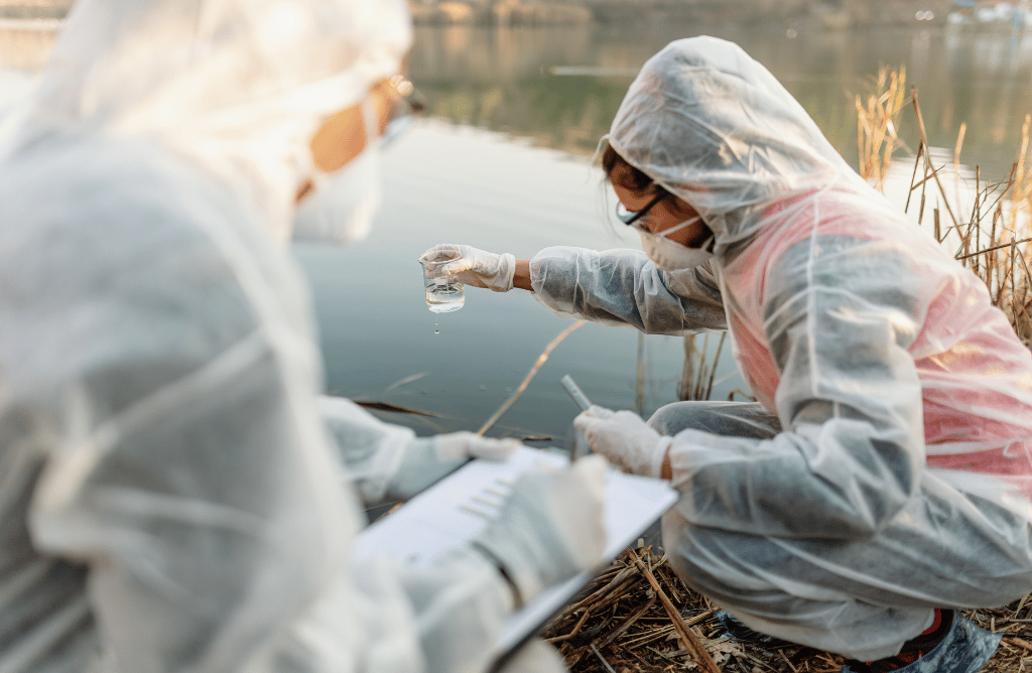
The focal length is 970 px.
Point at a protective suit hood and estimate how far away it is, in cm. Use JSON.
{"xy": [723, 136], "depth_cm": 99.9}
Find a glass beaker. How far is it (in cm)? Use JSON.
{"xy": [441, 284], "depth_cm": 131.3}
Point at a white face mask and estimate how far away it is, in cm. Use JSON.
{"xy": [344, 194], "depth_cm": 72.2}
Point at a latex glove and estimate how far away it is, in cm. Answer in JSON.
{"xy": [549, 528], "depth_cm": 68.6}
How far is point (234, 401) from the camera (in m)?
0.558
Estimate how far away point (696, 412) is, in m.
1.211
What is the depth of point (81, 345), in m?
0.536
